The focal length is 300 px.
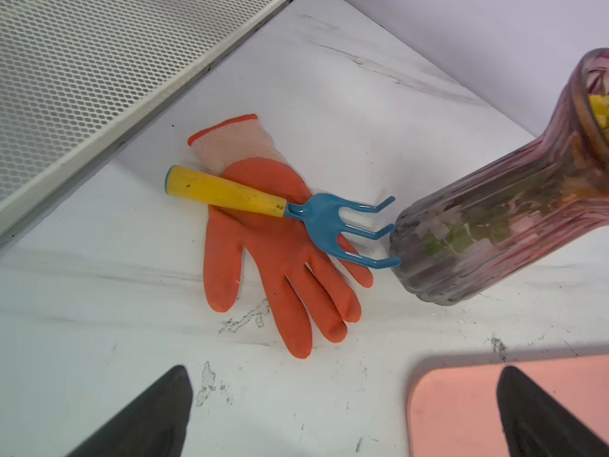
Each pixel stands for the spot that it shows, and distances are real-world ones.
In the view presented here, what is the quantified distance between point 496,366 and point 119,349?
12.78 inches

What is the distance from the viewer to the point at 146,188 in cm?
29.5

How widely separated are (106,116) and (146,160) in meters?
0.150

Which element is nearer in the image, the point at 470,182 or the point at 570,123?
the point at 570,123

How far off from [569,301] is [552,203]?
269 mm

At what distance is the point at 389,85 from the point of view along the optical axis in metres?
0.391

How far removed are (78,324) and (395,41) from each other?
47.1 centimetres

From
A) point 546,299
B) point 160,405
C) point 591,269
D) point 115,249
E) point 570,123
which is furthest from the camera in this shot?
point 591,269

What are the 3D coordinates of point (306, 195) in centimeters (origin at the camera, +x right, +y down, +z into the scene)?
(0.4, -3.2, 30.7)

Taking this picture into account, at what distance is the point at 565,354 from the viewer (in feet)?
1.000

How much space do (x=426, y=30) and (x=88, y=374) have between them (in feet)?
1.736

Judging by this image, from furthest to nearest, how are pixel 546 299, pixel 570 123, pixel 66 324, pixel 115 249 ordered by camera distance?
1. pixel 546 299
2. pixel 115 249
3. pixel 66 324
4. pixel 570 123

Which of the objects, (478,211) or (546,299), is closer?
(478,211)

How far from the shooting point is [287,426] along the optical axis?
250 millimetres

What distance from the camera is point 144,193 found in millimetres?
293

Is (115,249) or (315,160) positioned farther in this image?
(315,160)

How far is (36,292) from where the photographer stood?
25.9 centimetres

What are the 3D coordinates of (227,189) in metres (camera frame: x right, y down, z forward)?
(-0.064, -0.033, 0.277)

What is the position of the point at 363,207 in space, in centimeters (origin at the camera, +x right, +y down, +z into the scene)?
(6.4, -2.1, 31.8)

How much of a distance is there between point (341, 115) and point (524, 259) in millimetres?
249

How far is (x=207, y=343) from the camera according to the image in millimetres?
262

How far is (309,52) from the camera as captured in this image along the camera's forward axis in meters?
0.385

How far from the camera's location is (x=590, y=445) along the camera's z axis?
2.31 inches
